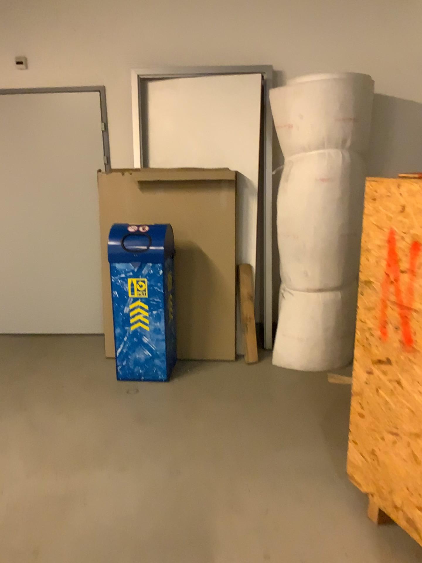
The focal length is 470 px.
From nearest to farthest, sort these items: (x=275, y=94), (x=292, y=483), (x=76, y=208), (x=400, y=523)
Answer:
(x=400, y=523), (x=292, y=483), (x=275, y=94), (x=76, y=208)

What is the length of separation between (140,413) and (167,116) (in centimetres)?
217

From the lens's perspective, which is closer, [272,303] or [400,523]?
[400,523]

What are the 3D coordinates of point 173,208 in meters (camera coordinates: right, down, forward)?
(-0.27, -0.49, 3.44)

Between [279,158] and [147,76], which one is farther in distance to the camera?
[147,76]

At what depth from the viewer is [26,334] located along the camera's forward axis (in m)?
4.16

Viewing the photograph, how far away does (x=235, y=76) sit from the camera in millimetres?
3432

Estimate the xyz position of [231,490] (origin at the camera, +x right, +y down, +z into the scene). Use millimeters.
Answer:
(96, 996, 2172)

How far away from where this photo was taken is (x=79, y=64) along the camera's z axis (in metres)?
3.60

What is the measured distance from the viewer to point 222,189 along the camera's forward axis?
336cm

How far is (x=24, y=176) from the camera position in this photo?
383 cm

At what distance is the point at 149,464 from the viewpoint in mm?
2371

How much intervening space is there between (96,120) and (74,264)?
3.88 feet

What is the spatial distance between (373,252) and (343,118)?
1.49 meters

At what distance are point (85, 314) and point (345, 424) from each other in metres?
2.38

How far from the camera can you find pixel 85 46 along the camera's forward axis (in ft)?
11.7

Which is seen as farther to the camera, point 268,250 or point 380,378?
point 268,250

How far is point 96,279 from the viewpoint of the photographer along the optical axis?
401 cm

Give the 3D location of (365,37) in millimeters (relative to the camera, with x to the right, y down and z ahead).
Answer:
(1141, -1753, 3457)

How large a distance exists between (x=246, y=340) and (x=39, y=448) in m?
1.62

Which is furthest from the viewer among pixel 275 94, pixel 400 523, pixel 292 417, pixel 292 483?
pixel 275 94

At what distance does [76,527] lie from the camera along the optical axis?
196cm

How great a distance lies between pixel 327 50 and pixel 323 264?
1.62 metres
